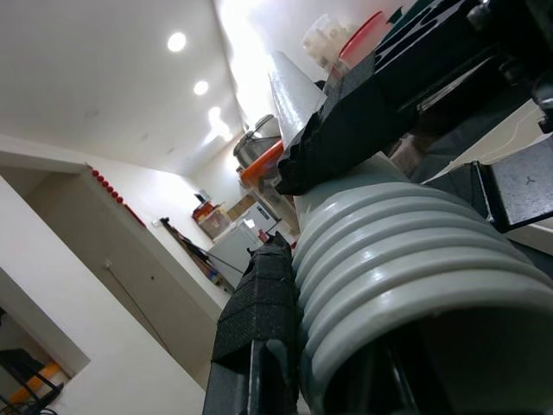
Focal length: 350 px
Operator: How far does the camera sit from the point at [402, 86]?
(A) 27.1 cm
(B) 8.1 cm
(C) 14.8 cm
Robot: (B)
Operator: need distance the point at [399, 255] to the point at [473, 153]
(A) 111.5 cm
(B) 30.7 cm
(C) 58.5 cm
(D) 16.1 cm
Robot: (C)
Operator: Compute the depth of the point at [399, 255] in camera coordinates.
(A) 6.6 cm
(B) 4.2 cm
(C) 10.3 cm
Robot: (A)
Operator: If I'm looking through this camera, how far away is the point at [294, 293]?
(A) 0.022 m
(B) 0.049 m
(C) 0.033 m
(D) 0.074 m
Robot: (D)
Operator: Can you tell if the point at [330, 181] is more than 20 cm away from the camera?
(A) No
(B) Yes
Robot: (A)
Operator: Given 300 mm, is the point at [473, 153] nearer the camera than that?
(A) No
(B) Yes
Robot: (A)
